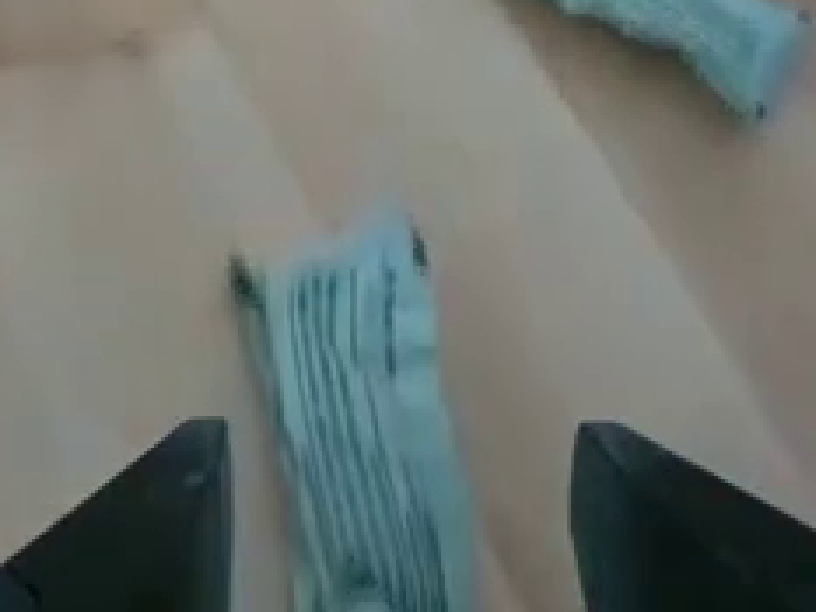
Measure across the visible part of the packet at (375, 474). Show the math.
True size ≈ 1.9 cm
Opposite edges: (285, 486), (455, 465)
Size in the image = √((455 − 285)² + (486 − 465)²) = 171 px
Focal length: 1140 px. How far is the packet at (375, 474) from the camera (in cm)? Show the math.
Distance = focal length × true size ÷ size in the image = 1140 × 1.9 ÷ 171 = 12.7 cm
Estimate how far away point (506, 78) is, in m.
0.17
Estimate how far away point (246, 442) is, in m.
0.13
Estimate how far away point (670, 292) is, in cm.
15.8
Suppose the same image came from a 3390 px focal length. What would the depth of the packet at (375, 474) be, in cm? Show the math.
Distance = focal length × true size ÷ size in the image = 3390 × 1.9 ÷ 171 = 37.7 cm
